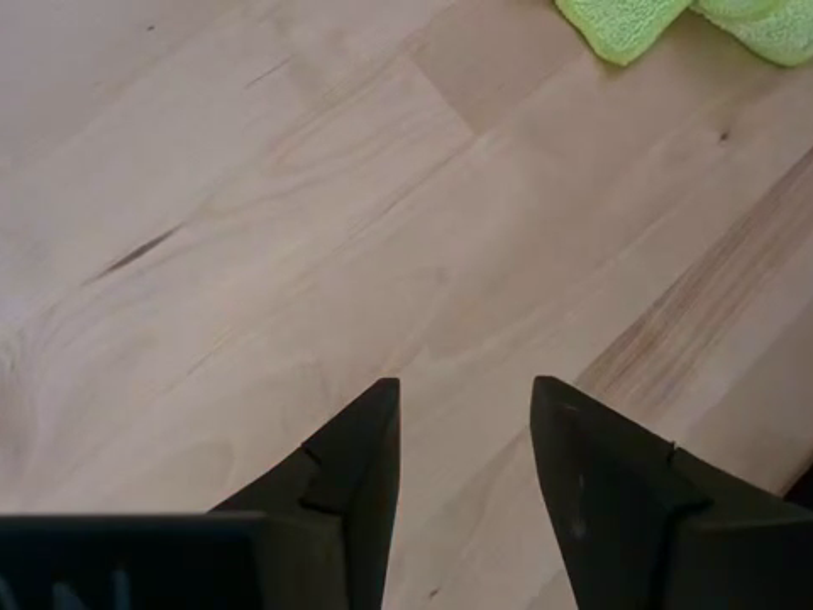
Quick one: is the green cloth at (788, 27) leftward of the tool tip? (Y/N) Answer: N
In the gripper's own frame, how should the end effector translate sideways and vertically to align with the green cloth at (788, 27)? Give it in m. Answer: The in-plane displacement from the gripper axis to the green cloth at (788, 27) amounts to 0.135 m right and 0.086 m up.
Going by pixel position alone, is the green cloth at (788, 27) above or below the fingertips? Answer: The green cloth at (788, 27) appears above the fingertips in the picture.
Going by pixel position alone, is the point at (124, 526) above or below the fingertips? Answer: The point at (124, 526) appears below the fingertips in the frame.
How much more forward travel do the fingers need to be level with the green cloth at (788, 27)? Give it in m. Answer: Only counting the approach direction, the green cloth at (788, 27) is forward of the fingertip plane by 0.137 m.
